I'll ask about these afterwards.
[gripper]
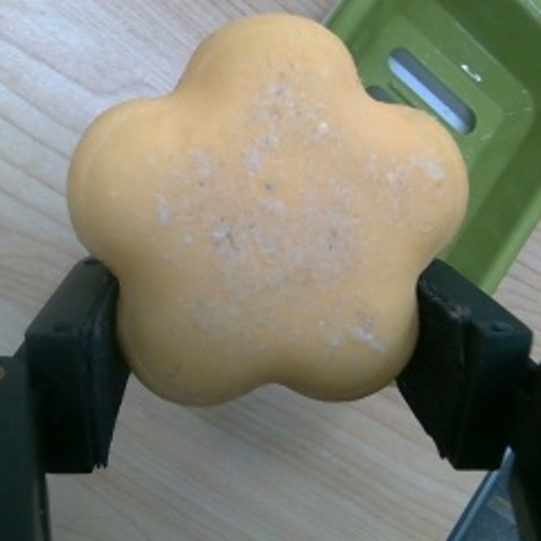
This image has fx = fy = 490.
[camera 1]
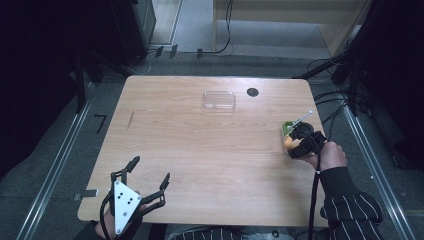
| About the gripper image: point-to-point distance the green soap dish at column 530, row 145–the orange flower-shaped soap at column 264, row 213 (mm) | 146 |
